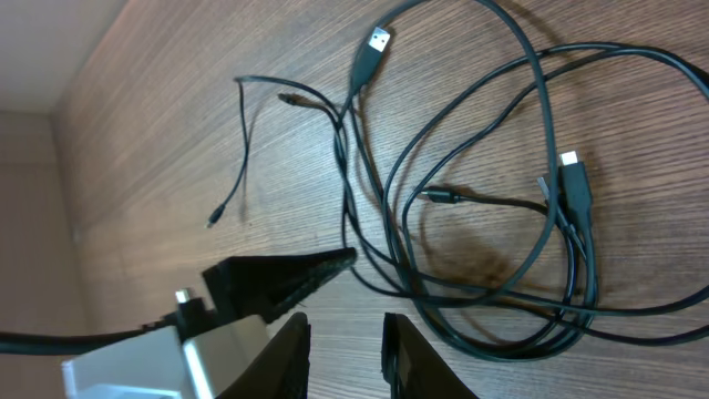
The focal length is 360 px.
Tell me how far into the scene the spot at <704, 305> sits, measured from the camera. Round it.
Roughly 17 cm.

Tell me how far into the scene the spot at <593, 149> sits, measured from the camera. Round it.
Roughly 19 cm.

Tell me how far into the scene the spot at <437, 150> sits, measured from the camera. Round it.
Roughly 24 cm.

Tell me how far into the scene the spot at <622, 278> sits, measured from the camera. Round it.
Roughly 19 cm.

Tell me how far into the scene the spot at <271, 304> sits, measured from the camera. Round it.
Roughly 20 cm.

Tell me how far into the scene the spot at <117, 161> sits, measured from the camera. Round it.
Roughly 58 cm.

